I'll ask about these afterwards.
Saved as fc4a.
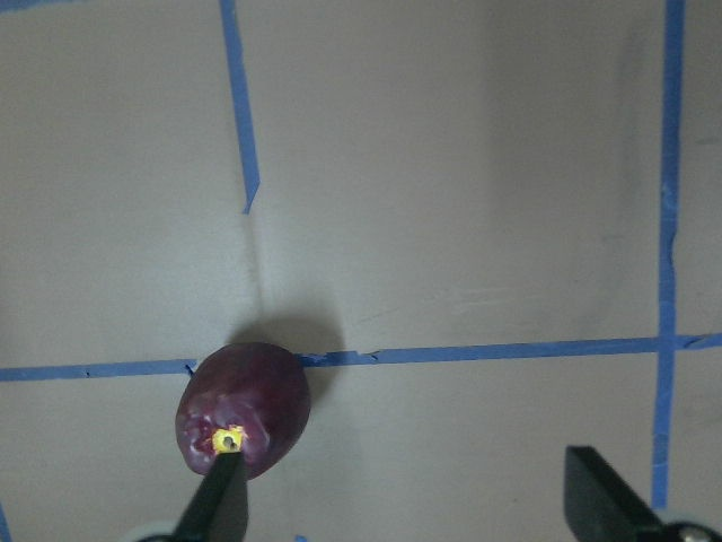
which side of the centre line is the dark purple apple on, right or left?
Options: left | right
left
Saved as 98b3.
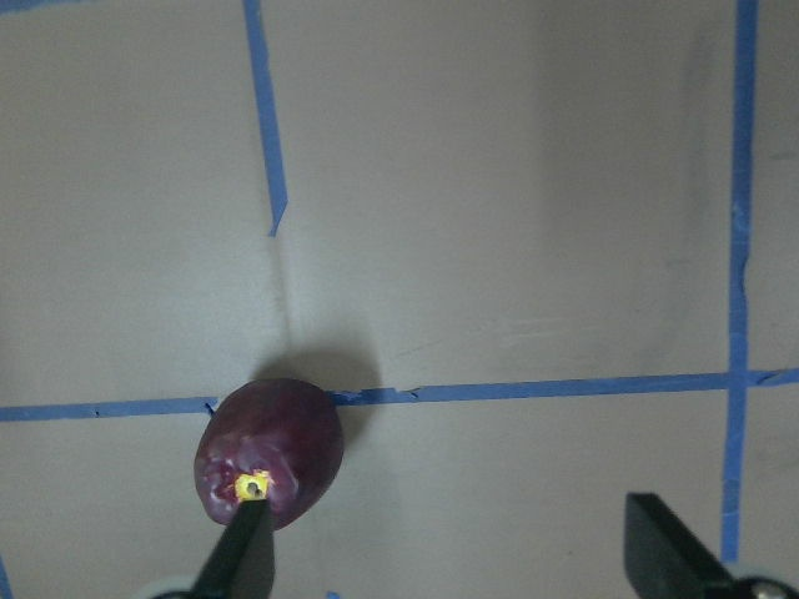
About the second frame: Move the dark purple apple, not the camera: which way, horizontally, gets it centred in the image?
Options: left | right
right
